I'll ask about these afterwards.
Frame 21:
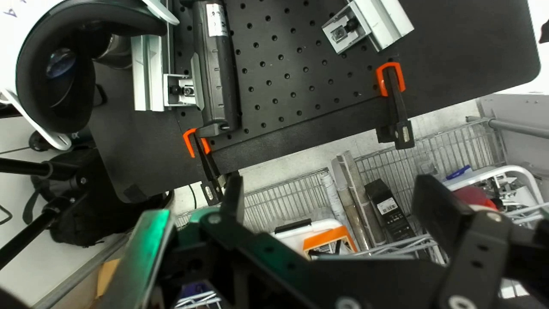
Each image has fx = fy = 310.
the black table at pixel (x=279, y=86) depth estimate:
41.7 cm
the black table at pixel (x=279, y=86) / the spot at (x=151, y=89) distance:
16.6 cm
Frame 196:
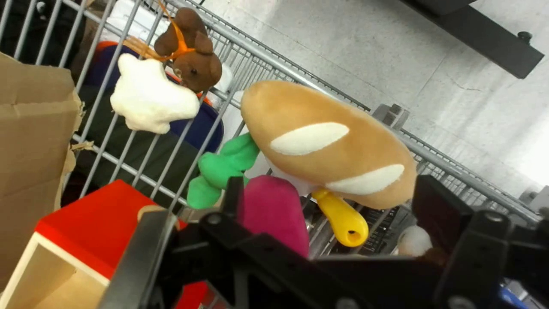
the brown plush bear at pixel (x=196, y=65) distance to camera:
22.7 cm
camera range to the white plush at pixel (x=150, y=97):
23.7 cm
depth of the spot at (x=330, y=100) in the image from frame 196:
21.4 cm
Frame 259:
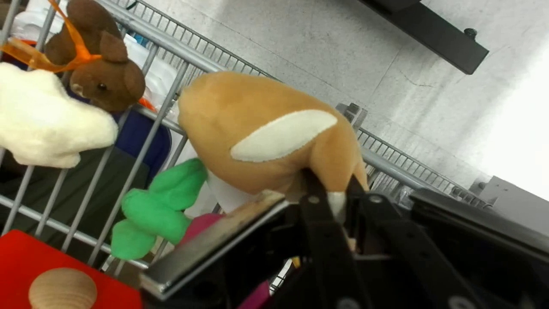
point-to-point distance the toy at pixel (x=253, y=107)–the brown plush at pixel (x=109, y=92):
8.1 cm
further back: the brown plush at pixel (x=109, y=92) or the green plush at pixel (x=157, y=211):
the green plush
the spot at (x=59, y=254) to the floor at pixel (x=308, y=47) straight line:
80.9 cm
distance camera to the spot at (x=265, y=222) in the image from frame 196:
23.6 cm
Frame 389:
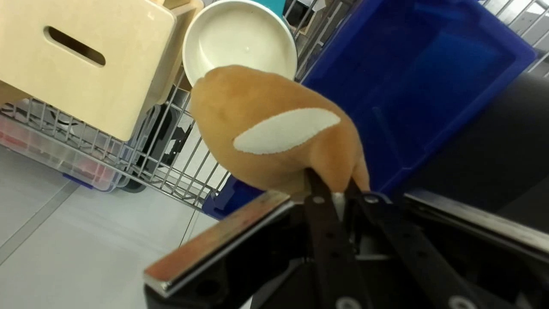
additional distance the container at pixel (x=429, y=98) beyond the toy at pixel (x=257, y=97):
18.5 cm
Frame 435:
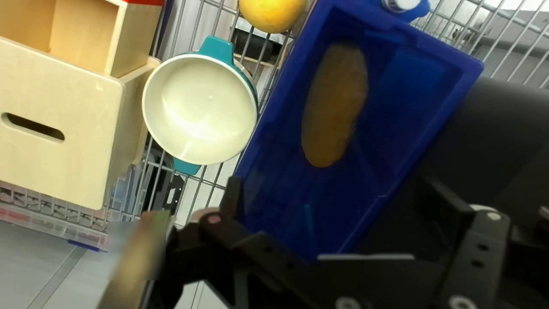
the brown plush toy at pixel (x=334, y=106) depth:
32.7 cm
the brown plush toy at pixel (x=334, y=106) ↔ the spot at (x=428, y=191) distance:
19.2 cm
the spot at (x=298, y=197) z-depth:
44.9 cm
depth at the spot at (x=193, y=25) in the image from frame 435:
38.0 cm
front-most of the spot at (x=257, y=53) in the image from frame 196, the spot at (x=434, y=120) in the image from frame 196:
the spot at (x=257, y=53) in the image from frame 196
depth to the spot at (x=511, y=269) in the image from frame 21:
11.5 cm
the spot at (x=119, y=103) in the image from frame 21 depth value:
46.2 cm
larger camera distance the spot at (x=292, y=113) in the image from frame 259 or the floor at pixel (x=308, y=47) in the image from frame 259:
the floor at pixel (x=308, y=47) in the image from frame 259
